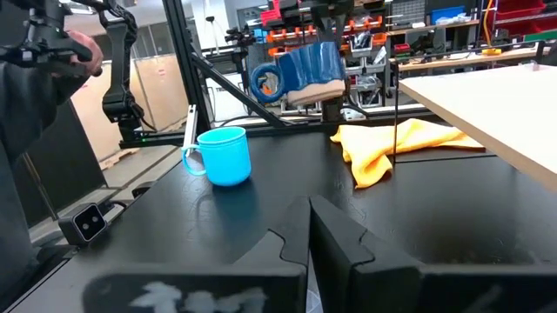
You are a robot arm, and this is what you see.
Operator: Is the light blue mug at (223,149) to your left, gripper-wise? (yes/no)
Robot: Yes
Operator: Is the dark blue mug at (308,69) to your left, gripper-wise? (yes/no)
Robot: No
Operator: 60 cm forward along the gripper axis — would that still leave it short of the dark blue mug at (308,69)? (yes/no)
Robot: No
